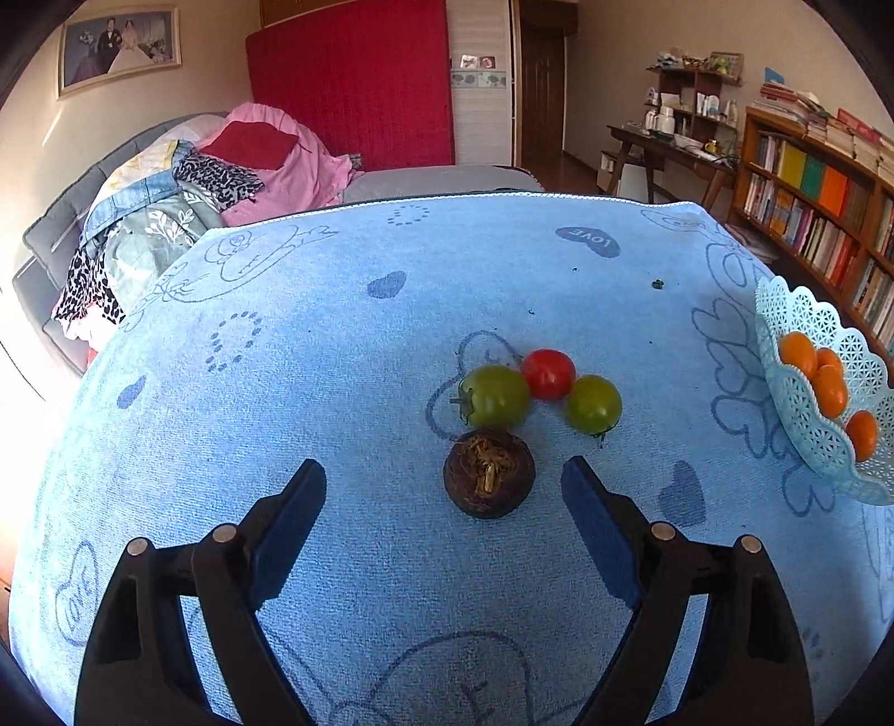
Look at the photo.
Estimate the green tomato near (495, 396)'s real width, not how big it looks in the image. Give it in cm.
It's about 3.3cm across.

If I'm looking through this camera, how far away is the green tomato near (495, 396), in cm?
It's roughly 15.3cm from the lens.

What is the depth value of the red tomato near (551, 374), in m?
The depth is 0.171m.

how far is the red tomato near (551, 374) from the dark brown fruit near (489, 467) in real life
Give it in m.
Estimated: 0.066m.

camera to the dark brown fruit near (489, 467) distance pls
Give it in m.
It's about 0.131m away.

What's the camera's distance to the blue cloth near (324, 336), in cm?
Around 22.6cm.

